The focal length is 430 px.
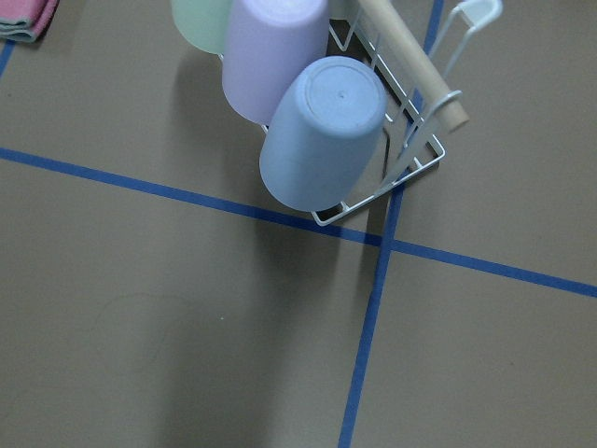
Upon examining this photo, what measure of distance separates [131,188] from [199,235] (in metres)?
0.077

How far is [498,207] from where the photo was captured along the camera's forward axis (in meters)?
0.395

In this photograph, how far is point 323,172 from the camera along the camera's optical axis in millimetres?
270

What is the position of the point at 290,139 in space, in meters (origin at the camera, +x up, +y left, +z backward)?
(0.050, 0.005, -0.258)

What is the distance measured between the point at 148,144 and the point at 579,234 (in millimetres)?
405

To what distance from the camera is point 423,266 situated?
0.384m

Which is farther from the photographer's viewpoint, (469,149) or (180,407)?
(469,149)

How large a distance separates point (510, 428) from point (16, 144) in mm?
506

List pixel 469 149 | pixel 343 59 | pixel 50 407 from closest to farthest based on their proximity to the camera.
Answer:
pixel 343 59
pixel 50 407
pixel 469 149

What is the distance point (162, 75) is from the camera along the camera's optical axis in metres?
0.413

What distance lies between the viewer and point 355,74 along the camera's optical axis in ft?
0.807

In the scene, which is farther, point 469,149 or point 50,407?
point 469,149

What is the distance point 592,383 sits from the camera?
0.368 meters

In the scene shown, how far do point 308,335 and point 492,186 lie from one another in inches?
8.54

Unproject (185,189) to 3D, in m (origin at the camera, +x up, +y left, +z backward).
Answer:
(0.031, 0.104, -0.393)

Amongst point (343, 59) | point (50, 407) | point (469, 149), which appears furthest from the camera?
point (469, 149)

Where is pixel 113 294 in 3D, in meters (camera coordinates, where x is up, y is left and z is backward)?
(-0.063, 0.161, -0.375)

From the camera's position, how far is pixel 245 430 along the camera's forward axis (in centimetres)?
35.6

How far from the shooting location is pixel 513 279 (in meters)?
0.383

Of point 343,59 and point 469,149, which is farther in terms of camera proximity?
point 469,149

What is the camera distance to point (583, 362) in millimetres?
371

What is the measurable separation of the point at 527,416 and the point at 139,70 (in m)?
0.468

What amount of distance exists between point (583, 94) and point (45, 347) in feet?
1.794
